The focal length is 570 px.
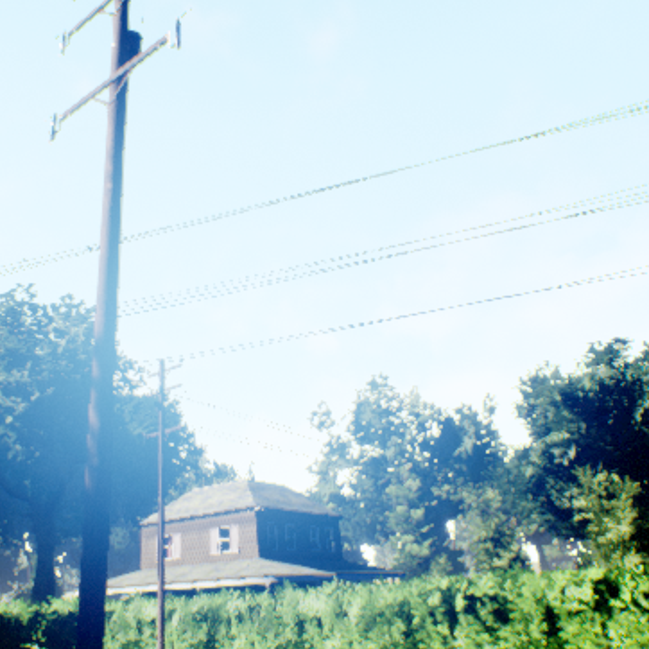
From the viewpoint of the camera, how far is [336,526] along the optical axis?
43.2m

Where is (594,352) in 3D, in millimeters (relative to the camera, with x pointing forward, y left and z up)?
(63599, -26397, -2844)

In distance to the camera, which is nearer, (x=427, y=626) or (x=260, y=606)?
(x=427, y=626)

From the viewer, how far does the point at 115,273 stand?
583 cm

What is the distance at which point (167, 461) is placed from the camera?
58.7 m

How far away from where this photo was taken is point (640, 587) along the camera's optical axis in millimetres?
14361

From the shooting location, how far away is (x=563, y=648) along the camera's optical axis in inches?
595

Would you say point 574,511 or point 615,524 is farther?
point 574,511

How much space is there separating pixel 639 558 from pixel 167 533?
27.8 m

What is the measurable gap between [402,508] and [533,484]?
73.2 ft

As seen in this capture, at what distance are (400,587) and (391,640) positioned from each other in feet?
4.75

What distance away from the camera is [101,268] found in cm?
580

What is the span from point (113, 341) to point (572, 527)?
208ft

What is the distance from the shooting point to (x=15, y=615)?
99.5ft

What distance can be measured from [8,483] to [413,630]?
56879mm

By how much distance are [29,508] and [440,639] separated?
66817mm

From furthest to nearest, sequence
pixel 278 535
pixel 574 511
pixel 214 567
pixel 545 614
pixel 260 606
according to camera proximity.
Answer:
pixel 574 511
pixel 278 535
pixel 214 567
pixel 260 606
pixel 545 614

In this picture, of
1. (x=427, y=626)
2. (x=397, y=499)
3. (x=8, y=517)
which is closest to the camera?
(x=427, y=626)

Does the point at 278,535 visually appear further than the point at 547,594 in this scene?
Yes

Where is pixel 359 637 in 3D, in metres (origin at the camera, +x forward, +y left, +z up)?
(17.38, -0.83, -9.16)

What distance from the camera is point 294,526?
127 ft

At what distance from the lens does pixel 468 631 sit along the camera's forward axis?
16269 millimetres

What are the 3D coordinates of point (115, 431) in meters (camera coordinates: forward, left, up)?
(56.23, 21.67, -11.06)
